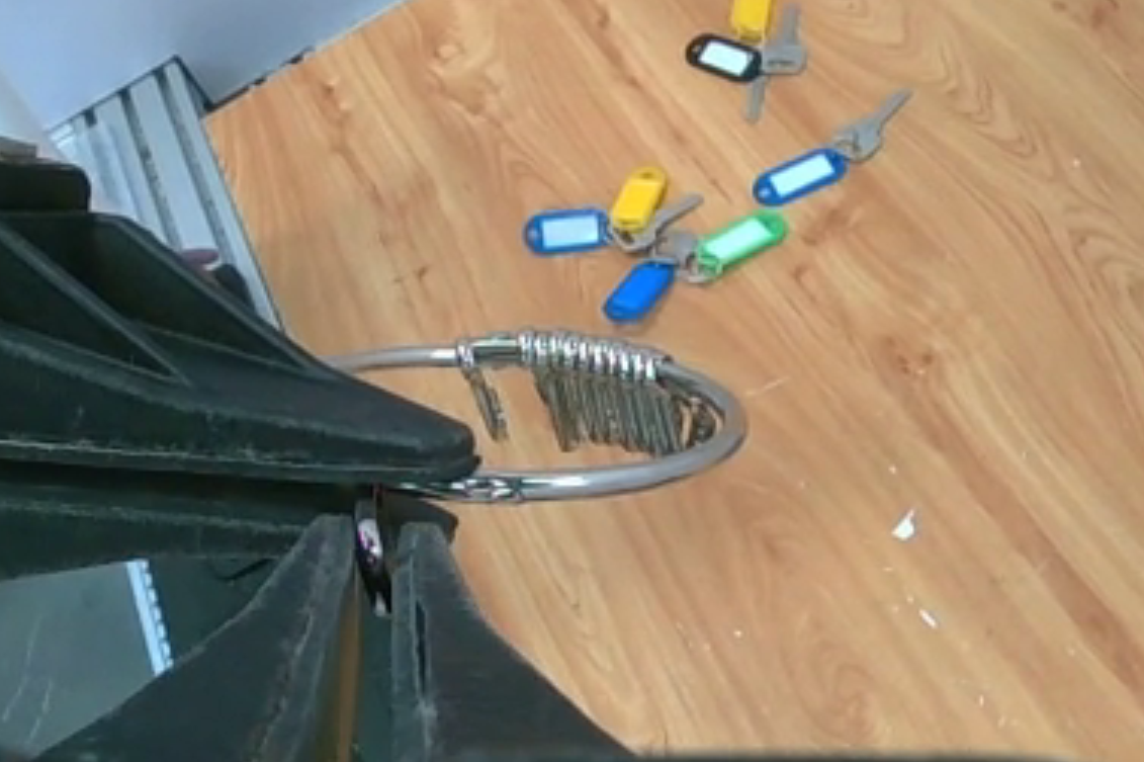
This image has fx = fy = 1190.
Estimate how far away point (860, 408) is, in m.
0.551
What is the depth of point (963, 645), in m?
0.487
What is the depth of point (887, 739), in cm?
48.0
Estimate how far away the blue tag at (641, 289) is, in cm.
64.8
